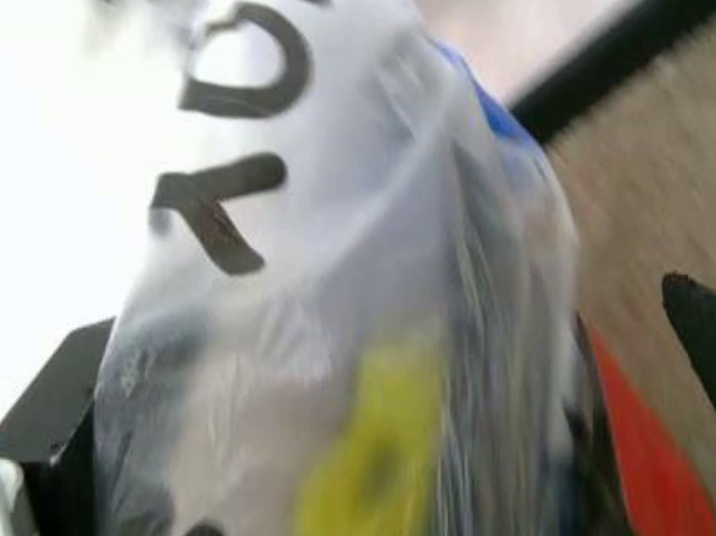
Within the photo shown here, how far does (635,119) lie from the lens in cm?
39.4

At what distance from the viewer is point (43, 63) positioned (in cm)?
33.4

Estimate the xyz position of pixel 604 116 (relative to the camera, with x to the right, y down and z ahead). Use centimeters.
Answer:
(19.3, -8.9, 41.3)

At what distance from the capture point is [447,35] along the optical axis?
0.38m

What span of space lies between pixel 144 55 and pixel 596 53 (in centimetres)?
31.0

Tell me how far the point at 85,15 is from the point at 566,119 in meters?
0.34

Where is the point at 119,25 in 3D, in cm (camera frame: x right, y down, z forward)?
(-14.1, -10.7, 32.4)

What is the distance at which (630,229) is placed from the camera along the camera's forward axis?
0.38 meters

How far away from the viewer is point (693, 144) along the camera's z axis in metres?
0.36

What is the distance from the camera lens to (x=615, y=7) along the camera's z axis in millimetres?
366

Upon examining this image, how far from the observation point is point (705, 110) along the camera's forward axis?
358 mm

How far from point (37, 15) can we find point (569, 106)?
36.5 cm

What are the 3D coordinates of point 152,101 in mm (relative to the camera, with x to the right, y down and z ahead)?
(-133, -81, 354)

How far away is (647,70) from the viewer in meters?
0.39

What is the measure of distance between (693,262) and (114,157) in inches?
15.36

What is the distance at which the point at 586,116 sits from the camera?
419mm

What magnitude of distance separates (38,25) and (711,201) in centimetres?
42.6
